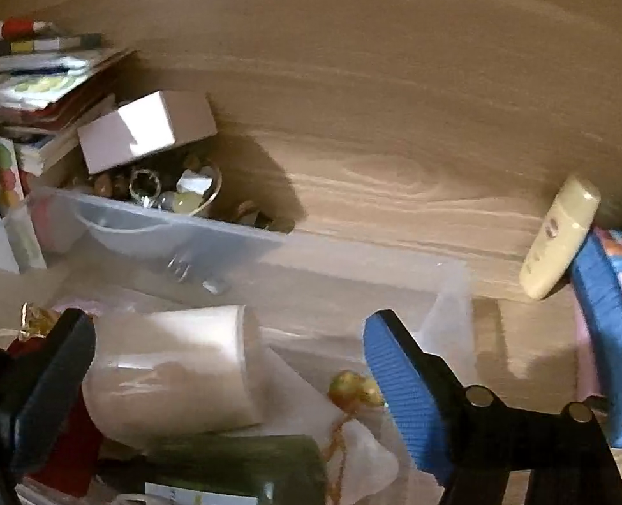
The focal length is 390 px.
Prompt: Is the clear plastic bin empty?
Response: No, there are several things inside the bin.

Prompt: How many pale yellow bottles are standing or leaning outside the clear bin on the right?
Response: There is one pale yellow bottle.

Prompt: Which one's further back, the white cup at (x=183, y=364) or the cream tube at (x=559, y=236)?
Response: cream tube

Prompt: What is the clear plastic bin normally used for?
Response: It is normally used for storing and holding things together.

